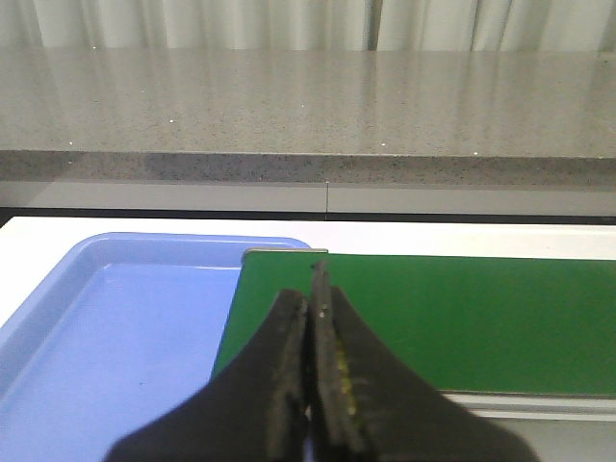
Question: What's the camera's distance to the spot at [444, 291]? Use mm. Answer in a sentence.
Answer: The camera sees the spot at [444, 291] at a depth of 386 mm.

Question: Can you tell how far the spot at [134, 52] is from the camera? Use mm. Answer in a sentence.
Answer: The range from the camera to the spot at [134, 52] is 1065 mm.

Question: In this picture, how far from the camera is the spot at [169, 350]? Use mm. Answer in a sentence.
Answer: Looking through the camera, the spot at [169, 350] is about 415 mm away.

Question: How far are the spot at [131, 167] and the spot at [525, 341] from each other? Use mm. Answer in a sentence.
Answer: The distance from the spot at [131, 167] to the spot at [525, 341] is 472 mm.

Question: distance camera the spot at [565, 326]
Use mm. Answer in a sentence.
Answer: The distance from the camera to the spot at [565, 326] comes out to 349 mm.

